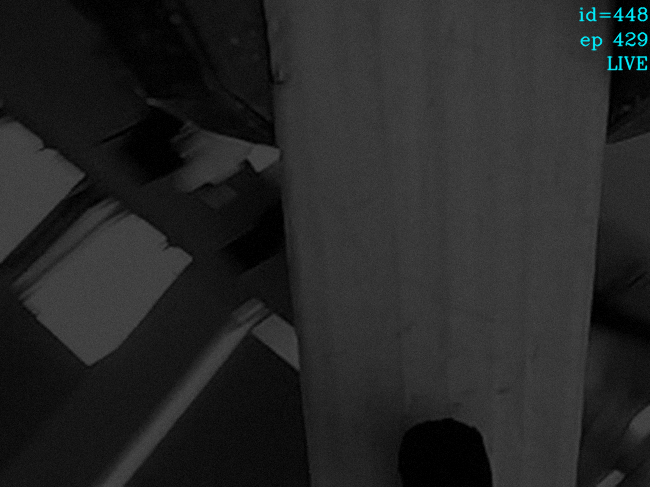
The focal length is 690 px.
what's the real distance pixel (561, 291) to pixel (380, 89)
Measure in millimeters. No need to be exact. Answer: 38 millimetres
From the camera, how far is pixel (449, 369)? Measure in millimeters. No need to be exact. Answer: 98 millimetres
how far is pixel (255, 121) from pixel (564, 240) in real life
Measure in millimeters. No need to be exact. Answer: 43 millimetres
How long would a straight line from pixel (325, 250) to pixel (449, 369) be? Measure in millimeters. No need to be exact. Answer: 25 millimetres
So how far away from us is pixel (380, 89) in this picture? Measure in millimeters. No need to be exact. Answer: 82 millimetres
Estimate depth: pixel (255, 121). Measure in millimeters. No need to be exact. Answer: 87 millimetres
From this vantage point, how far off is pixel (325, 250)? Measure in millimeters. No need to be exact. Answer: 93 millimetres
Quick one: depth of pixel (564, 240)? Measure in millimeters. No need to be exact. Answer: 89 millimetres
